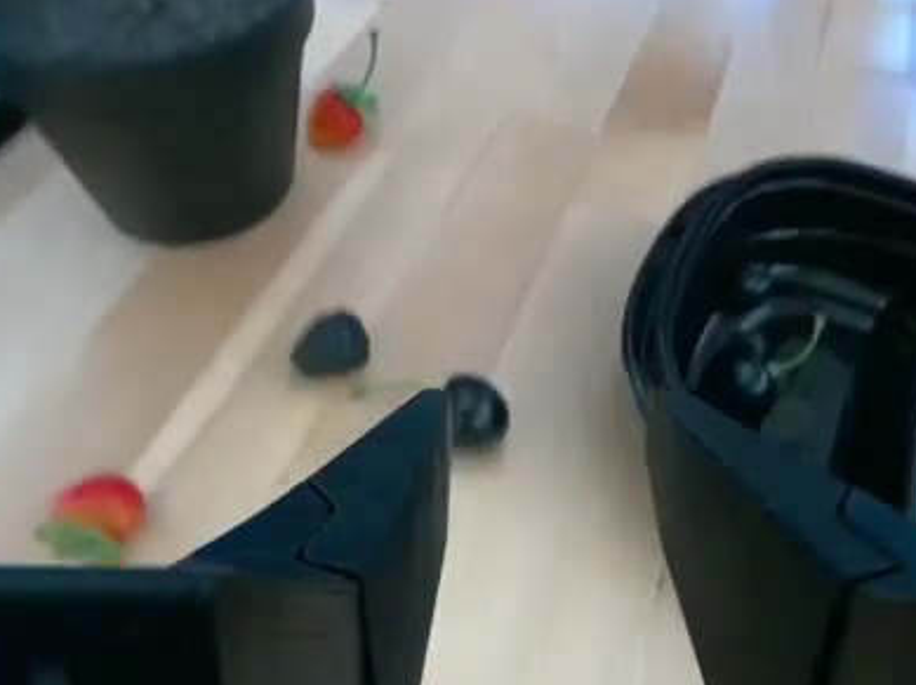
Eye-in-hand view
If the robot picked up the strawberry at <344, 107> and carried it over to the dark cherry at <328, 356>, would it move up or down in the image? down
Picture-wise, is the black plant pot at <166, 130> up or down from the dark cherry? up
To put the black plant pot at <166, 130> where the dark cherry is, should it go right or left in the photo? right
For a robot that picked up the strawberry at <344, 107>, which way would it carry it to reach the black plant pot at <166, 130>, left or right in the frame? left
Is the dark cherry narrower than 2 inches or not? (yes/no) yes
